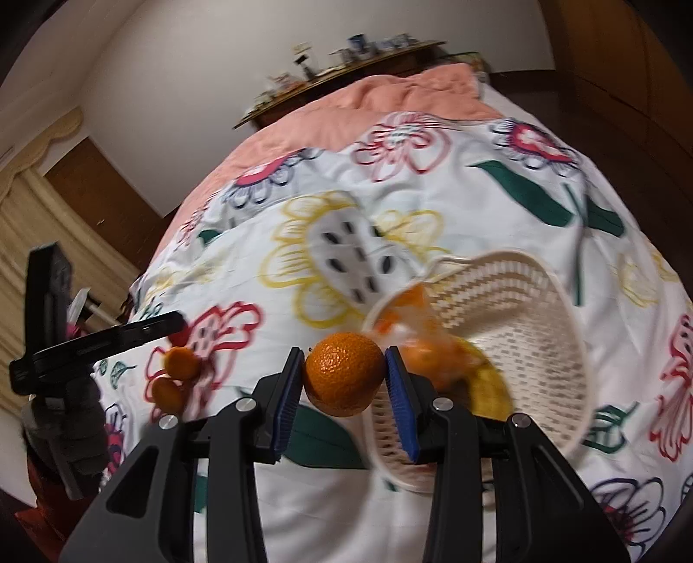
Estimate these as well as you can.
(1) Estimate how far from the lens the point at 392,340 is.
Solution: 19.4 centimetres
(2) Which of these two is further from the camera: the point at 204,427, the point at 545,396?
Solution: The point at 545,396
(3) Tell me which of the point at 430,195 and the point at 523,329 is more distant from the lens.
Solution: The point at 430,195
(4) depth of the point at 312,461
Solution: 13.8 centimetres
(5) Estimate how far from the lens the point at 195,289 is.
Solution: 33.0 centimetres
